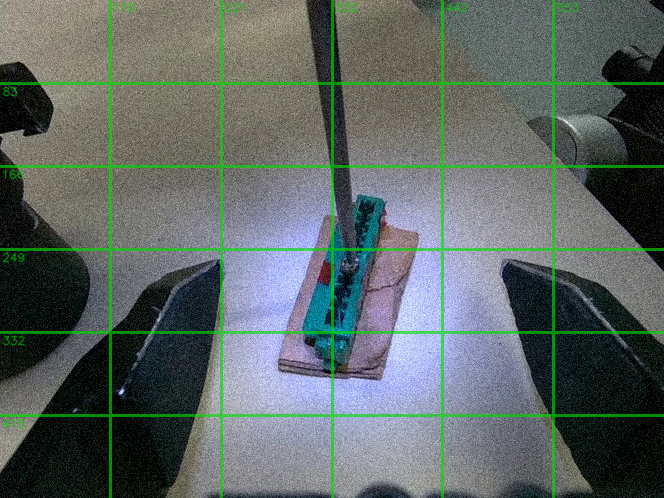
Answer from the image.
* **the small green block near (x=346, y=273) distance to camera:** 101 mm
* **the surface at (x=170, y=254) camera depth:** 128 mm
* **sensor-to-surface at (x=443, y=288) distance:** 115 mm
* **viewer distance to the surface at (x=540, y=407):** 94 mm
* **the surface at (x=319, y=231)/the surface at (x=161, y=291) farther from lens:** the surface at (x=319, y=231)
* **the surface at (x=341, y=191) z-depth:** 72 mm
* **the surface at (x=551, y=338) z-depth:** 79 mm
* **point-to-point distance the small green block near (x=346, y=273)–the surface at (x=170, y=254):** 60 mm
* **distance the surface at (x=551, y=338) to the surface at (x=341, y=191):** 50 mm
